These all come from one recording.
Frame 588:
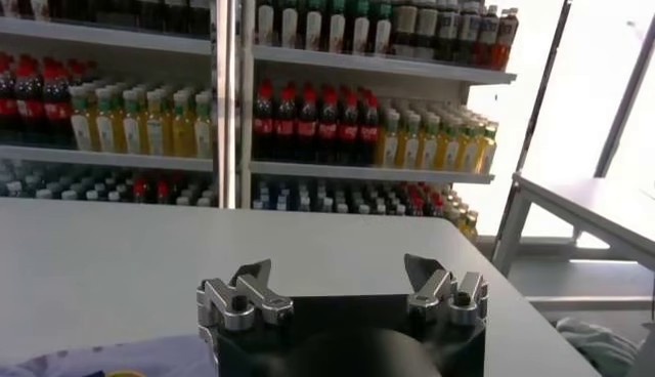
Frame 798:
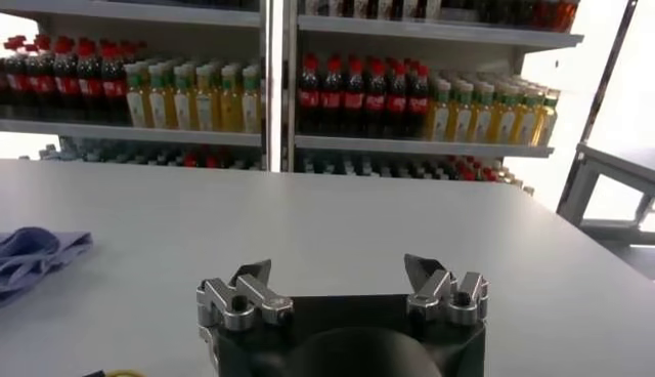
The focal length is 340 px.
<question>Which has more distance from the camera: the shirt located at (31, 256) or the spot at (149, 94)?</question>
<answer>the spot at (149, 94)</answer>
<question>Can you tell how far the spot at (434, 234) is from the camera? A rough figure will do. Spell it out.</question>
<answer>forty-five centimetres</answer>
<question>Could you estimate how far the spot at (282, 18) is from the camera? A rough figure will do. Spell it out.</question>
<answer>ninety centimetres</answer>
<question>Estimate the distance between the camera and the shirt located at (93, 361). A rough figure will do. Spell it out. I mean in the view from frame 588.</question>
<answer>thirty centimetres</answer>
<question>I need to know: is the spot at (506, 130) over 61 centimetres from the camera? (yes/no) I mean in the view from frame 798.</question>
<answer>yes</answer>
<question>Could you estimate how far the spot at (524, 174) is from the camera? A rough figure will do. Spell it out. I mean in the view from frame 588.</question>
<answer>one hundred seven centimetres</answer>
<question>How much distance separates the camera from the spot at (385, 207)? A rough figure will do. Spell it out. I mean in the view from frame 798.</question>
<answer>fifty-one centimetres</answer>
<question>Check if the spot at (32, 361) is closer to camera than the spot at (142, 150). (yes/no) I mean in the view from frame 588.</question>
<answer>yes</answer>
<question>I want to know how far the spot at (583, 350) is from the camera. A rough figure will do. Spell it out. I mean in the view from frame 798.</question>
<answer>twenty-eight centimetres</answer>
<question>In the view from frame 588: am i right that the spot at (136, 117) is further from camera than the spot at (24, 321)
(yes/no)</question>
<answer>yes</answer>
